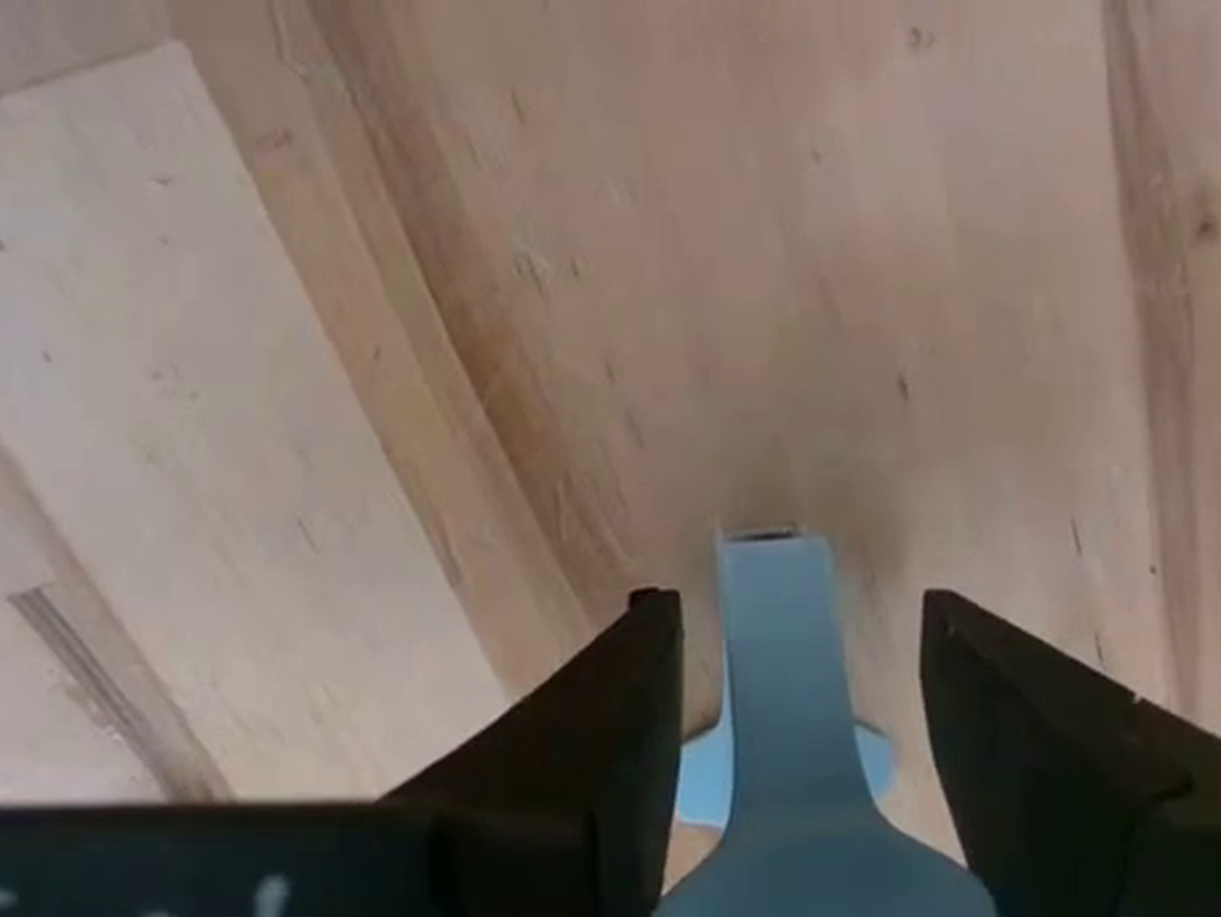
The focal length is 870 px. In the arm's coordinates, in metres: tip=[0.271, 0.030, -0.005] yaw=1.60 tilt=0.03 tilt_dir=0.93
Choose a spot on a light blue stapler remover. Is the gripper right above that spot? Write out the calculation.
Light blue stapler remover: at (774, 678)
Going straight down, the gripper lands at: (809, 639)
Offset right in the image ≈ -0.005 m
Offset up in the image ≈ 0.005 m, ignoring height (the point only appears below the landing spot because of the viewpoint)
Image right, in the arm's axes = (cos(yaw), sin(yaw)) = (cos(1.60), sin(1.60)) = (-0.029, 1.000)
Image up, in the arm's axes = (-sin(yaw), cos(yaw)) = (-1.000, -0.029)
Move = offset right * image right + offset up * image up = -0.005 * (-0.029, 1.000) + 0.005 * (-1.000, -0.029) = (-0.005, -0.005) m
New position = tip + move = (0.271, 0.030) + (-0.005, -0.005) = (0.266, 0.025) m
Distance to move = sqrt((-0.005)^2 + (-0.005)^2) = 0.007 m
Lined up (within 0.02 m)? 0.007 < 0.02, so yes
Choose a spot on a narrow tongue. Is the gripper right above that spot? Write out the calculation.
Narrow tongue: at (763, 571)
Going straight down, the gripper lands at: (809, 639)
Offset right in the image ≈ -0.006 m
Offset up in the image ≈ 0.013 m
Image right, in the arm's axes = (cos(yaw), sin(yaw)) = (cos(1.60), sin(1.60)) = (-0.029, 1.000)
Image up, in the arm's axes = (-sin(yaw), cos(yaw)) = (-1.000, -0.029)
Move = offset right * image right + offset up * image up = -0.006 * (-0.029, 1.000) + 0.013 * (-1.000, -0.029) = (-0.013, -0.006) m
New position = tip + move = (0.271, 0.030) + (-0.013, -0.006) = (0.258, 0.024) m
Distance to move = sqrt((-0.013)^2 + (-0.006)^2) = 0.014 m
Lined up (within 0.02 m)? 0.014 < 0.02, so yes
